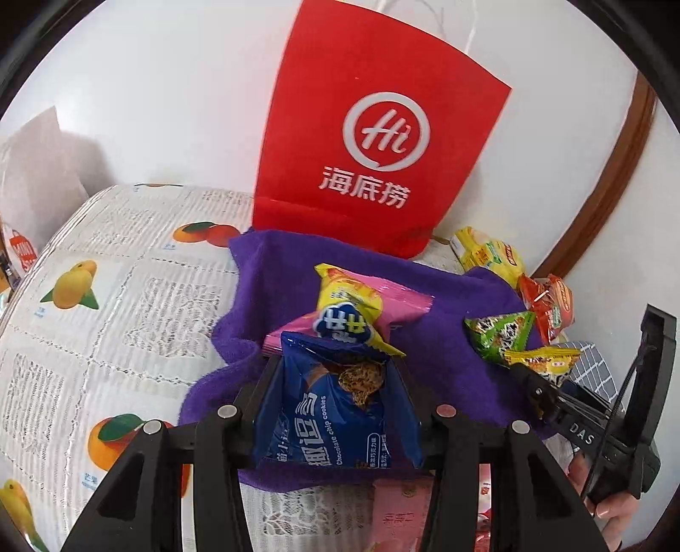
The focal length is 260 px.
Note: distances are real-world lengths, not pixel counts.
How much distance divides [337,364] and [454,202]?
1.312ft

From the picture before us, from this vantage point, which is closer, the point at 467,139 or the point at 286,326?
the point at 286,326

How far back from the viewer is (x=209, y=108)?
0.826 ft

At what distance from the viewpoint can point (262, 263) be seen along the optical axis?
21.3 cm

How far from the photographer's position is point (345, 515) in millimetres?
124

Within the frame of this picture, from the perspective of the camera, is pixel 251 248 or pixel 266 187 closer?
pixel 251 248

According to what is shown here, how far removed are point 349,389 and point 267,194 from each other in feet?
0.728

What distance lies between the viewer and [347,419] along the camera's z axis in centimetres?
10.4

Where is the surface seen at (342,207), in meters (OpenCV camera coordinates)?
(0.008, -0.094, 0.271)

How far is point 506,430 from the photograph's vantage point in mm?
64

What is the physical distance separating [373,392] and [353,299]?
2.76 inches

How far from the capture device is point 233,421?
69 mm

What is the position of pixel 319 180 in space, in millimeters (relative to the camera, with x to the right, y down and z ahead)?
(-16, -115, 245)

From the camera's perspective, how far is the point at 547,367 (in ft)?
0.560

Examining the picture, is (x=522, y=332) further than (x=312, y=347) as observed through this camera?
Yes

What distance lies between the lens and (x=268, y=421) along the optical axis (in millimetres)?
79

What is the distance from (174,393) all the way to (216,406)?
59 millimetres

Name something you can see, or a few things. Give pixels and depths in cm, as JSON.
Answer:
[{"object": "red paper bag", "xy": [374, 140], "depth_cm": 21.3}, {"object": "blue cookie packet", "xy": [327, 416], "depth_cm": 10.3}]
